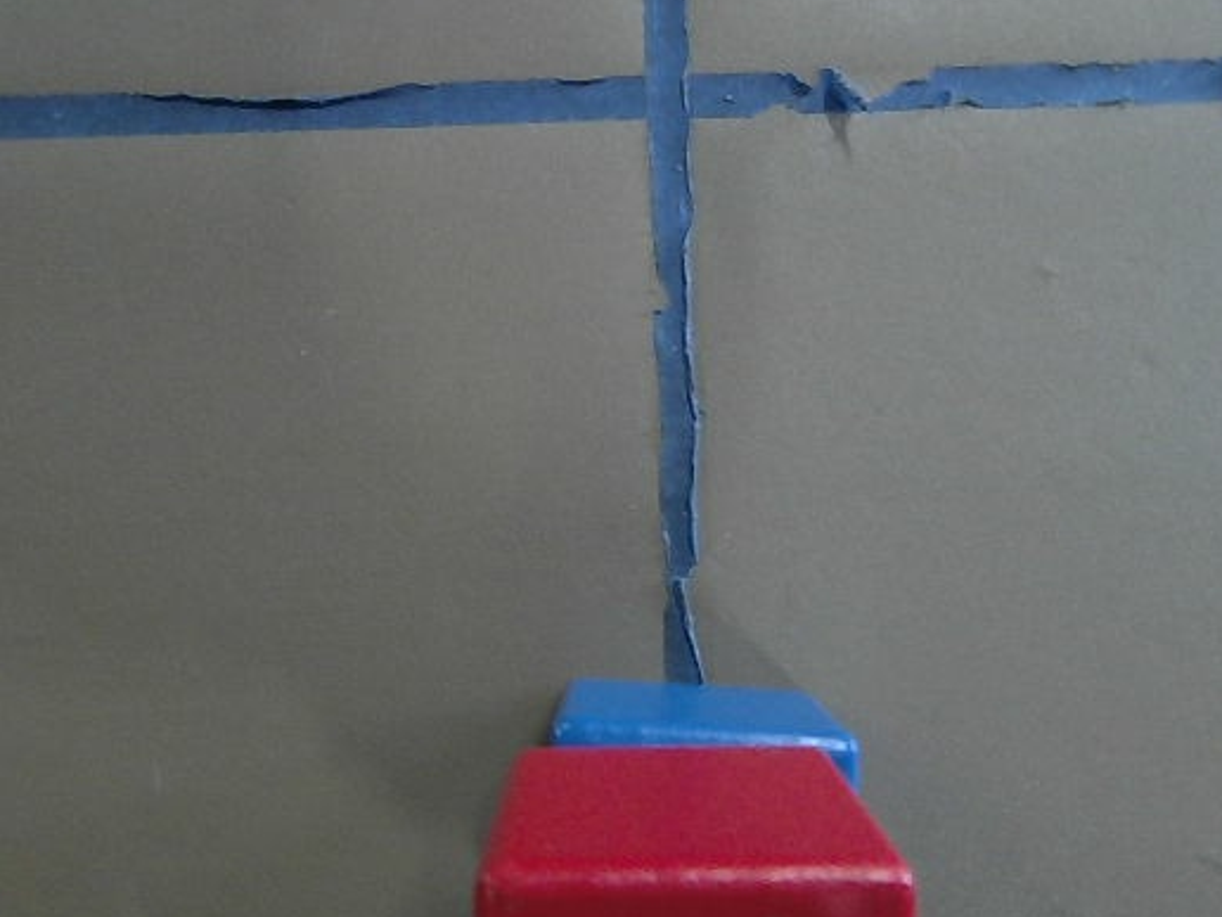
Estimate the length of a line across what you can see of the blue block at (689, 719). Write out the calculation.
True size: about 5.3 cm
Opposite edges: (565, 702), (858, 744)
Size in pixels = sqrt((858 - 565)^2 + (744 - 702)^2) = 296 px
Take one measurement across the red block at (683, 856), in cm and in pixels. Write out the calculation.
True size: about 5.1 cm
Opposite edges: (486, 856), (901, 856)
Size in pixels = 901 - 486 = 415 px
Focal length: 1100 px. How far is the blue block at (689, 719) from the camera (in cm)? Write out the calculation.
Distance from the camera = focal length * true size / size in pixels = 1100 * 5.3 / 296 = 19.7 cm
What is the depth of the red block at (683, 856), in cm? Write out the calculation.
Distance from the camera = focal length * true size / size in pixels = 1100 * 5.1 / 415 = 13.5 cm
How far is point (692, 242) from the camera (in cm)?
24.1
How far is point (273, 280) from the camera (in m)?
0.241
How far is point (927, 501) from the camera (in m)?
0.234
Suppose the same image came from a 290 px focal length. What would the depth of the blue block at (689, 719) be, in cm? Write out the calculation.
Distance from the camera = focal length * true size / size in pixels = 290 * 5.3 / 296 = 5.2 cm
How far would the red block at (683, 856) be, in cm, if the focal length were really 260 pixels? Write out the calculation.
Distance from the camera = focal length * true size / size in pixels = 260 * 5.1 / 415 = 3.2 cm
